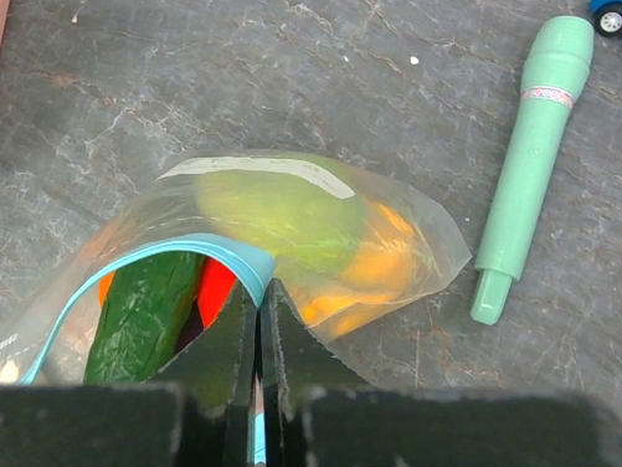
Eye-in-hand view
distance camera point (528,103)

It's 409 millimeters away.

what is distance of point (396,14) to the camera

About 450 millimeters.

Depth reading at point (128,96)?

About 428 millimeters from the camera.

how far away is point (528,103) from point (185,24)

About 279 millimeters apart.

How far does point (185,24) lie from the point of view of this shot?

Maybe 442 millimeters.

